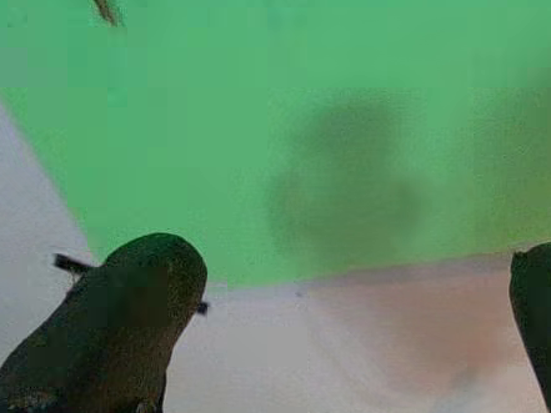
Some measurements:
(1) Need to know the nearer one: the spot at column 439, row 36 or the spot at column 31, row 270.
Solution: the spot at column 439, row 36
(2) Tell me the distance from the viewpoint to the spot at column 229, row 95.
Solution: 30.2 centimeters
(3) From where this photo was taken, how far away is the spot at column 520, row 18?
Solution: 26.4 centimeters
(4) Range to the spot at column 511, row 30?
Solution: 26.8 centimeters
